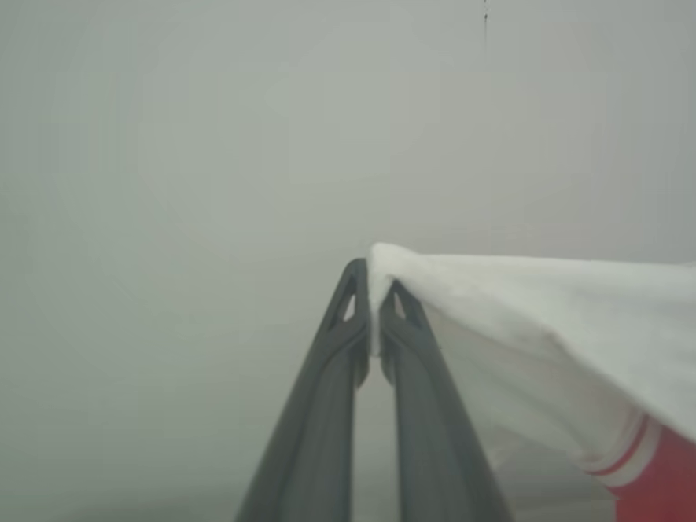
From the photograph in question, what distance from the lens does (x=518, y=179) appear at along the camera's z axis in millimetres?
400

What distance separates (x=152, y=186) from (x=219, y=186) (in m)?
0.070

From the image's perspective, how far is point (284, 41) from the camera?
14.48 inches

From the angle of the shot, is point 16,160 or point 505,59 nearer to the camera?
point 505,59

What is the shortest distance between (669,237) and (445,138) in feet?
0.981

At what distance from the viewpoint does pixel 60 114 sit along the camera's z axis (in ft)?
1.335

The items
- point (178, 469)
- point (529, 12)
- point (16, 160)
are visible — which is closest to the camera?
point (529, 12)

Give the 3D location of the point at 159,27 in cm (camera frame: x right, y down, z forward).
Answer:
(-18.2, -22.5, 37.0)

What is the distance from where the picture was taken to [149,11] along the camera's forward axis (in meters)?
0.365

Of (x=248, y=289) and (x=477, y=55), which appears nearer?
(x=477, y=55)

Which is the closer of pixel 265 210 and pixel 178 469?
pixel 265 210

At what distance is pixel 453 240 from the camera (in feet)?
1.399

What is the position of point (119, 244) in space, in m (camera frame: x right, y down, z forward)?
(-0.254, -0.019, 0.449)

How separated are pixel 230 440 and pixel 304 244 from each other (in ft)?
0.970

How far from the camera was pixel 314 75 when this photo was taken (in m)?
0.377

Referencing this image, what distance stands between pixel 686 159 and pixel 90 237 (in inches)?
26.47

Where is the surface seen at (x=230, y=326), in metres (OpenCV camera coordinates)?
(-0.139, 0.077, 0.475)

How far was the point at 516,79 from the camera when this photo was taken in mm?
365

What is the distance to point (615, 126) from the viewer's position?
37.6 centimetres

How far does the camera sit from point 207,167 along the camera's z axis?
41.6 centimetres

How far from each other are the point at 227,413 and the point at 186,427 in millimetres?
62

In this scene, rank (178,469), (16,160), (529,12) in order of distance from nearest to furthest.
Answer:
(529,12) → (16,160) → (178,469)

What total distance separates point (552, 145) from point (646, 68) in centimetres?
12.4
